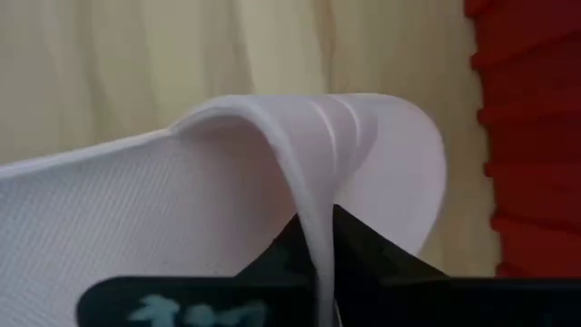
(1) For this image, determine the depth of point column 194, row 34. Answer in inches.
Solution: 5.3 in
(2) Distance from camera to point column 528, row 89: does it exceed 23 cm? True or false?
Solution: False
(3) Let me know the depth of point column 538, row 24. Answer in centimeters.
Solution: 13.6 cm
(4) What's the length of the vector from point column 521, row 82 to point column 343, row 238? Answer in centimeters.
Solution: 14.2 cm
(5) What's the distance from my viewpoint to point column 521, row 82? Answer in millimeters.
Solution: 150 mm
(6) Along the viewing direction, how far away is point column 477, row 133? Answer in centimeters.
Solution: 17.3 cm
